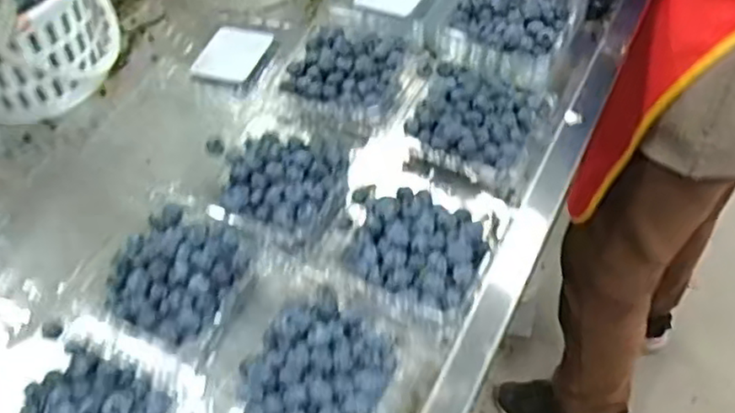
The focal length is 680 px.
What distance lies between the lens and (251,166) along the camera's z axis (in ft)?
1.83

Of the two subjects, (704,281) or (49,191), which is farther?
(704,281)

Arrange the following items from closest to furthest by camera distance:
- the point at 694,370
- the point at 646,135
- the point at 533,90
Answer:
1. the point at 533,90
2. the point at 646,135
3. the point at 694,370

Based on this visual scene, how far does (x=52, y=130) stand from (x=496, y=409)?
0.95m

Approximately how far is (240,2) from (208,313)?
36.8 centimetres

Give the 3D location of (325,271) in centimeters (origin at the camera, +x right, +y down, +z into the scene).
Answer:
(-3.2, 5.0, 51.7)

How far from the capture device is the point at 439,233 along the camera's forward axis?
1.707 feet

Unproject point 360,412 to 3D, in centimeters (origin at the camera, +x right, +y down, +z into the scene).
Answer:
(-0.5, 13.8, 45.2)

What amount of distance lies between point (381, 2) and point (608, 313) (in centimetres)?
59.2

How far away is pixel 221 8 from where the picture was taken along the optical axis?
0.71 meters

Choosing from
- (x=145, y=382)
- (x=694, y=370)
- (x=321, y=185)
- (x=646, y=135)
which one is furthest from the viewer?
(x=694, y=370)

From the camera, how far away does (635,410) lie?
4.088 feet

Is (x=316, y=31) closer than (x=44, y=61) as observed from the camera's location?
No

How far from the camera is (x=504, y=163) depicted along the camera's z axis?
0.57 meters

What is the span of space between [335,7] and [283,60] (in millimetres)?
89

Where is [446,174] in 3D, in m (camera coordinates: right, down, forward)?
(0.070, -0.028, 0.598)

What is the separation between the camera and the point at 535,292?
1.37 metres

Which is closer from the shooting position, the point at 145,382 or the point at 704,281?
the point at 145,382

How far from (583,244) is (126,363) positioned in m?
0.66

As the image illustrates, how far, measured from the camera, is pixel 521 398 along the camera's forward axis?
1277mm

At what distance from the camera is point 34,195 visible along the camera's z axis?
60.7cm

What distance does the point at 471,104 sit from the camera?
59.5 cm

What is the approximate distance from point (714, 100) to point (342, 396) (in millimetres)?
496
